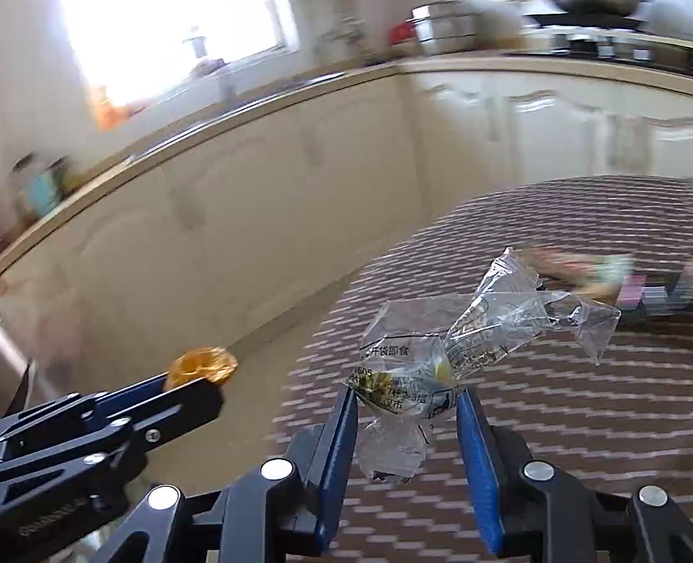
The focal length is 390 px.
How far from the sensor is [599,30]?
27.38 inches

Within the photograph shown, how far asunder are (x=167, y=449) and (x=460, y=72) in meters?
1.540

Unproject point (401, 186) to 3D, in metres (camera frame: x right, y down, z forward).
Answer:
(0.205, -0.370, 1.450)

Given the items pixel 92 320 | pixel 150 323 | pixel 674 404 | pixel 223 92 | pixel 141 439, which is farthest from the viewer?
pixel 223 92

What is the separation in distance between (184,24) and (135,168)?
903 mm

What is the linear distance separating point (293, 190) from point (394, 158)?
16.35 inches

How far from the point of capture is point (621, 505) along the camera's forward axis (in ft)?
0.184

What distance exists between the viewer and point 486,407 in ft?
0.571

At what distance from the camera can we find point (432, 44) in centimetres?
138.3

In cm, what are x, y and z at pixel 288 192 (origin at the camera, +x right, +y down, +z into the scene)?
(-19.5, -28.9, 122.6)

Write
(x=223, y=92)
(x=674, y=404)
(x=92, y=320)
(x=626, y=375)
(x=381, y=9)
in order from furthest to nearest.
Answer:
(x=381, y=9)
(x=223, y=92)
(x=92, y=320)
(x=626, y=375)
(x=674, y=404)

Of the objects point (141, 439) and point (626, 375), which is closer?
point (141, 439)

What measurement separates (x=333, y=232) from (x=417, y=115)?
53.6 cm

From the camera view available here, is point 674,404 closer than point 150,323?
Yes

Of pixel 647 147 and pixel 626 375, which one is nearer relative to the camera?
pixel 626 375

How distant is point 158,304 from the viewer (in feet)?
3.715

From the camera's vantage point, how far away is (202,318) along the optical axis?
4.050 feet

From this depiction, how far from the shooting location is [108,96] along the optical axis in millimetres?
1243

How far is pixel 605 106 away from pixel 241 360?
1.397 meters

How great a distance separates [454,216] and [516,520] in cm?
31.6

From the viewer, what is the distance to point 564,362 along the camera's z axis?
179 millimetres

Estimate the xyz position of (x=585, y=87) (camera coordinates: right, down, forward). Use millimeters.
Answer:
(549, -481, 704)

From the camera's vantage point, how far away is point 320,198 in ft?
4.247
